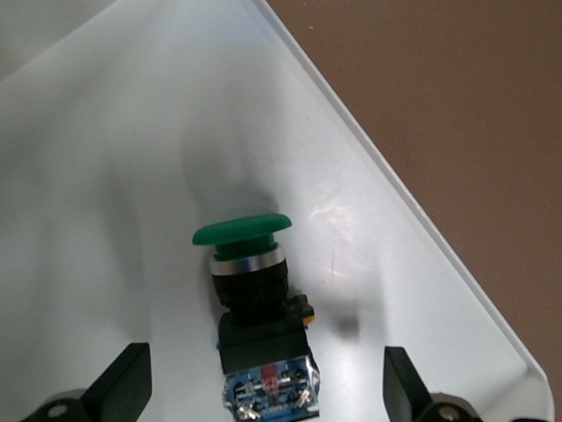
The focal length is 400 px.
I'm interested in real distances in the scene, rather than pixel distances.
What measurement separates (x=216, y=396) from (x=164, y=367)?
0.087 ft

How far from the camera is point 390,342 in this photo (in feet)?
0.59

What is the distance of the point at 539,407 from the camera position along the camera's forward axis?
0.544 ft

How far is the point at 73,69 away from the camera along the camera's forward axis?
17.0cm

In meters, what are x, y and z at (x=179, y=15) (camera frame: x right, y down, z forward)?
(-0.043, -0.083, 0.170)

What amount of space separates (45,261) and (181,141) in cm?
7.7

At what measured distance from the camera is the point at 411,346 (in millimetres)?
179

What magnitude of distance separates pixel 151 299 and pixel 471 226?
19.0 cm

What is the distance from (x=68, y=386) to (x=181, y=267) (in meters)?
0.07

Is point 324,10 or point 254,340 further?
point 324,10

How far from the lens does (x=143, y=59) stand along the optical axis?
0.560 feet

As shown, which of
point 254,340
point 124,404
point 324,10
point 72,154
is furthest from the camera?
point 324,10

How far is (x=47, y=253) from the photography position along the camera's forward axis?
171 mm

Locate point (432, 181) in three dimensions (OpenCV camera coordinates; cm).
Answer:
(9.4, -1.8, 24.2)

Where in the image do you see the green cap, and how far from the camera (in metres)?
[240, 233], 0.147 metres

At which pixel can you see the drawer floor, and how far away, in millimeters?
[89,168], 171 millimeters

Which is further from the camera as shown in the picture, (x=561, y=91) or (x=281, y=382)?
(x=561, y=91)

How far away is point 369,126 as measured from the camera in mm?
241

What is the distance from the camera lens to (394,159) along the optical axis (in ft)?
0.79
